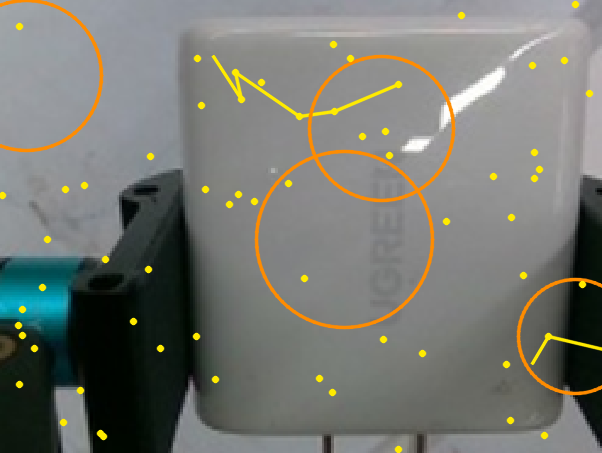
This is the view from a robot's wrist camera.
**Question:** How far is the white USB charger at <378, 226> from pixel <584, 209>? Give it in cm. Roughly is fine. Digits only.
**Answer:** 3

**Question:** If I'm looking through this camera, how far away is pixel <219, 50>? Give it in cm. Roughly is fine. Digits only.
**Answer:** 8

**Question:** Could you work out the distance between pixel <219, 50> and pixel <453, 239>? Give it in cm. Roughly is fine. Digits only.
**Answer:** 4

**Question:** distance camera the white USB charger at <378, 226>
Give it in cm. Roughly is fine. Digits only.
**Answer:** 9

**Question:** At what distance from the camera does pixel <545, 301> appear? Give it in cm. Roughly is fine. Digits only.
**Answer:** 9

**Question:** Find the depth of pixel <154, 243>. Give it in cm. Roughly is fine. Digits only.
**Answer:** 8

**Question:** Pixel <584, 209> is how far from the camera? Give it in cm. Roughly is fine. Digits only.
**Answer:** 9

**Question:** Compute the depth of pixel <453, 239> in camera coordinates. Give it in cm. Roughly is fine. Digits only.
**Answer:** 9

